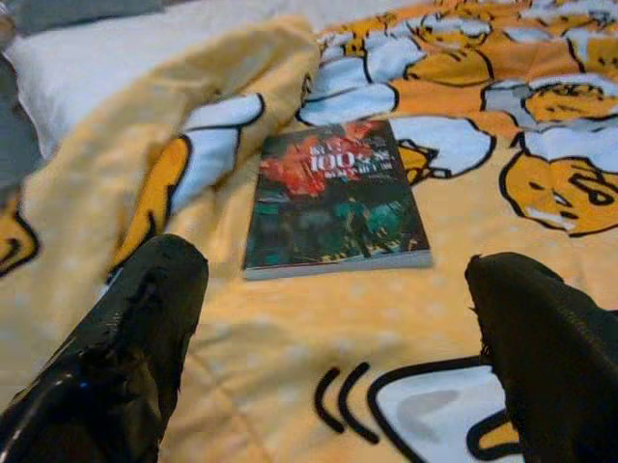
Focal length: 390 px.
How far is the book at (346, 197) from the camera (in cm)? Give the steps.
True size ~ 13.5 cm
Edges: (254, 205), (410, 192)
Size in pixels = sqrt((410 - 254)**2 + (205 - 192)**2) = 157 px
Distance from the camera = focal length * true size / size in pixels = 390 * 13.5 / 157 = 33.5 cm
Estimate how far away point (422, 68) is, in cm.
55.9
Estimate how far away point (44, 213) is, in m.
0.32
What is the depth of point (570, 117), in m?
0.44
